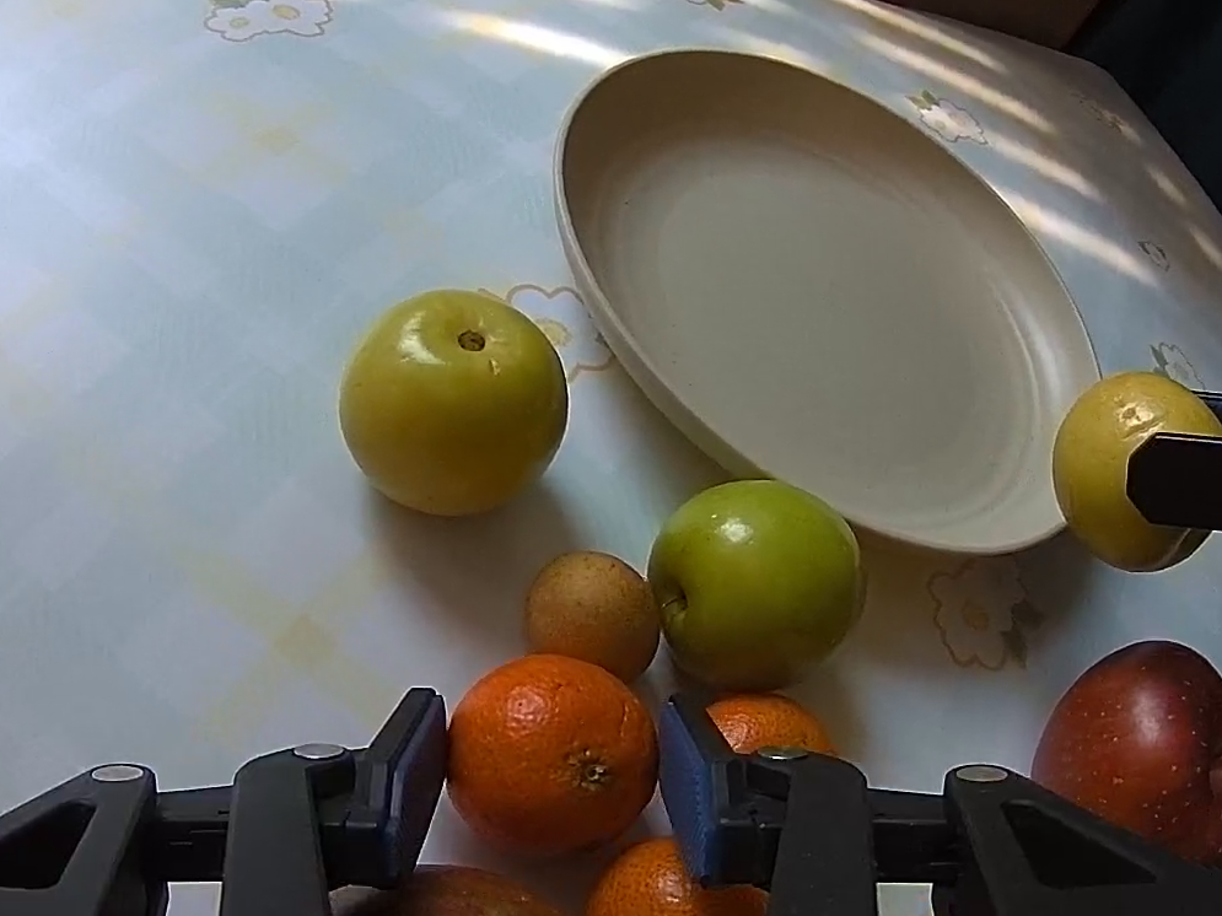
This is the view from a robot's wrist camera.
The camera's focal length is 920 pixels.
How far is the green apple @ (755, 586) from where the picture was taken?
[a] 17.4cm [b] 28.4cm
a

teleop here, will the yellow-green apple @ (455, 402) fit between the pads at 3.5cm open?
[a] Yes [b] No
b

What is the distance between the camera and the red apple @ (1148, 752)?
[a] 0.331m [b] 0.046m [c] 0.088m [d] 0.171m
d

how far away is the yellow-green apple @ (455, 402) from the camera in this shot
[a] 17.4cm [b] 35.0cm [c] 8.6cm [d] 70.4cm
a

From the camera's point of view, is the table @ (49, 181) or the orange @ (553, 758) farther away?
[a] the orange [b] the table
b

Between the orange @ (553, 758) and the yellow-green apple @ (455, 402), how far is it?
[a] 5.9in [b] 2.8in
b

